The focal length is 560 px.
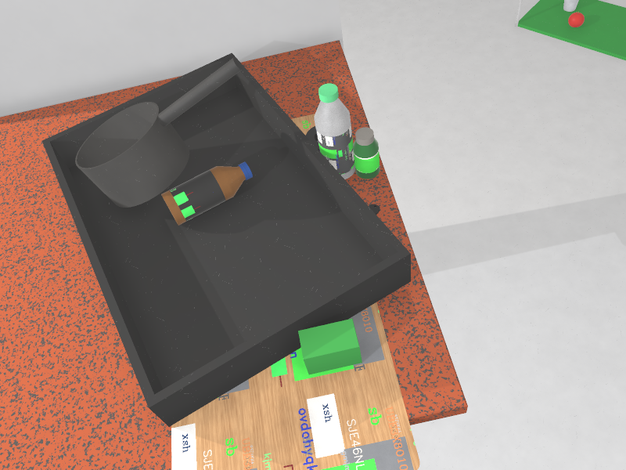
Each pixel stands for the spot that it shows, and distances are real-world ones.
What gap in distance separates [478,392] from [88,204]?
3.675 ft

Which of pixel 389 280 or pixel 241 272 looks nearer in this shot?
pixel 389 280

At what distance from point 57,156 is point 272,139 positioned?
39.8cm

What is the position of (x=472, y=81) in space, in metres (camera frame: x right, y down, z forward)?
(0.653, -0.630, 2.292)

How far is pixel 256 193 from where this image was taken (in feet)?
3.23

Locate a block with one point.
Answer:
(329, 346)

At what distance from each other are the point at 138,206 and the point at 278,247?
0.28 m

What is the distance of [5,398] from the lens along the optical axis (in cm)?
81.9

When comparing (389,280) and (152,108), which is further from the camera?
(152,108)

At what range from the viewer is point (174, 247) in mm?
939

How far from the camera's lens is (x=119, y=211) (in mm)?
1007

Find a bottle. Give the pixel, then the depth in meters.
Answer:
(366, 153), 0.925 meters

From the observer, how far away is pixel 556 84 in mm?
2210

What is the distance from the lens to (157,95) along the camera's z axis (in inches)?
42.79

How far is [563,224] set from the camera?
1822mm

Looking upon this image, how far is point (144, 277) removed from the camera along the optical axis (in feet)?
2.99

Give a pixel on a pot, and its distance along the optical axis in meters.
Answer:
[149, 152], 0.911 meters

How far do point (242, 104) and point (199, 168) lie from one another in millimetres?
181

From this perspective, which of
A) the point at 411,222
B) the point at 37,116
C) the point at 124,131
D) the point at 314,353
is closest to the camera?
the point at 314,353

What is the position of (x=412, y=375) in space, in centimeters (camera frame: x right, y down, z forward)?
(13.5, 19.0, 75.4)
